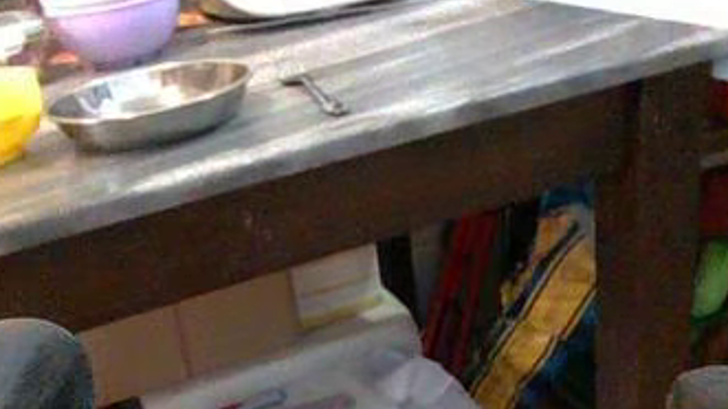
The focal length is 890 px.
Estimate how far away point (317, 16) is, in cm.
94.2
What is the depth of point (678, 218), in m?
0.74
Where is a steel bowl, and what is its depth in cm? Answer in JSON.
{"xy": [172, 113], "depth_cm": 59.2}
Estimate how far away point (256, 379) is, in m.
1.14
